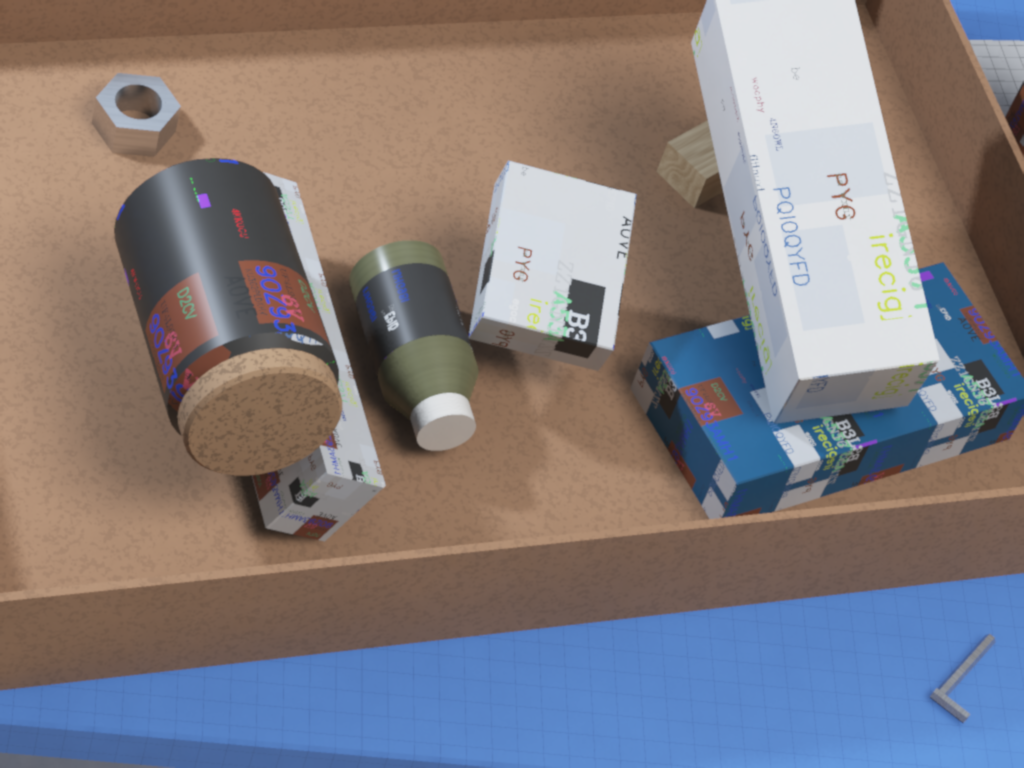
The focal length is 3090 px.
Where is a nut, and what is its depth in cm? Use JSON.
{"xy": [139, 99], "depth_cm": 163.0}
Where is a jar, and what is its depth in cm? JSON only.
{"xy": [228, 316], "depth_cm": 140.3}
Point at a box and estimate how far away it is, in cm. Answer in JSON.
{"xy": [813, 206], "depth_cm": 152.1}
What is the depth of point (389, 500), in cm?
151.7
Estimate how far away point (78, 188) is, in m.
1.595
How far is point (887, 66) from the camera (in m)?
1.786
